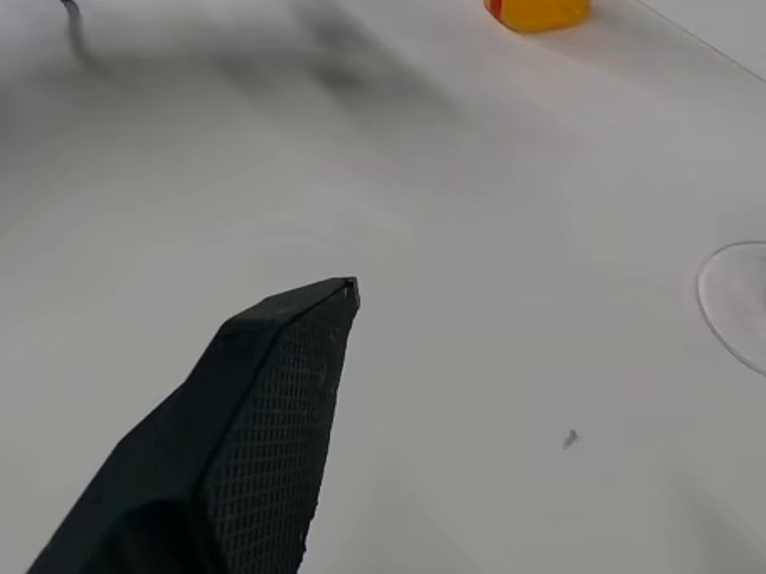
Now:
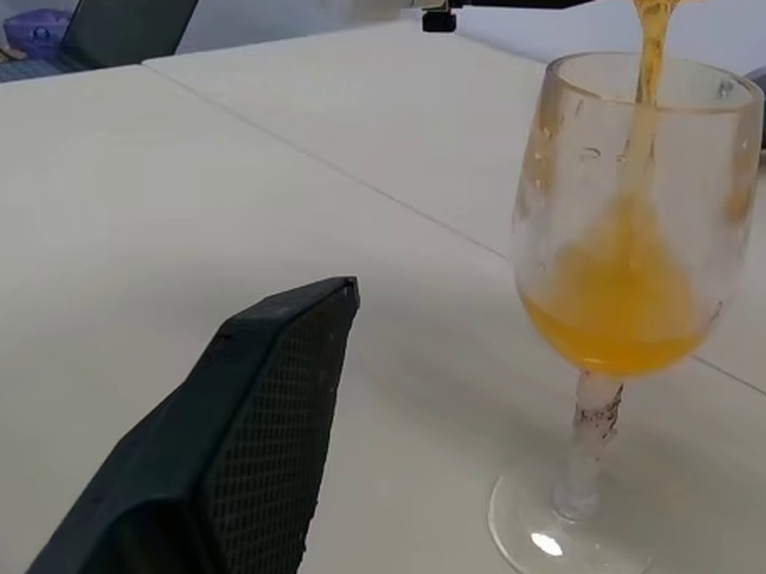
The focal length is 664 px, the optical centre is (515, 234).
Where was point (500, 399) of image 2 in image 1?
[715, 182]
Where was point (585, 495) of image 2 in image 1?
out of view
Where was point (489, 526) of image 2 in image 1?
[696, 295]
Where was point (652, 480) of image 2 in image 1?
out of view
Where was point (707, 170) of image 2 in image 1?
out of view
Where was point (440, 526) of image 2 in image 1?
[645, 283]
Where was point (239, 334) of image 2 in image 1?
on the gripper
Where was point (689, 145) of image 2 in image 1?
out of view
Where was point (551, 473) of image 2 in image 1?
out of view
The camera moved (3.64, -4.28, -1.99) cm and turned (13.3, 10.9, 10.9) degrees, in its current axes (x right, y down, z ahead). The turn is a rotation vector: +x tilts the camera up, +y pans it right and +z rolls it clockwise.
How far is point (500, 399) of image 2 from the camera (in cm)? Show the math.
Same point in image 1: (715, 182)
Lens distortion: small
With the camera's turn undone = (715, 182) rotated by (-13.3, -10.9, -10.9) degrees = (585, 312)
Parallax in y = 312 - 399 = -87 px
Pixels from centre = 312 - 234 = 78 px
Depth = (focal length × move down - pixels from centre × move ahead) / parallax = (664 × (-4.28) - 78 × (-1.99)) / (-87) = (-2841.92 - (-155.22)) / (-87) = -2686.7 / (-87) = 30.9 cm
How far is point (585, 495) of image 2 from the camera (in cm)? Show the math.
Same point in image 1: out of view, so can't triangulate
Estimated depth ≈ 24.7 cm
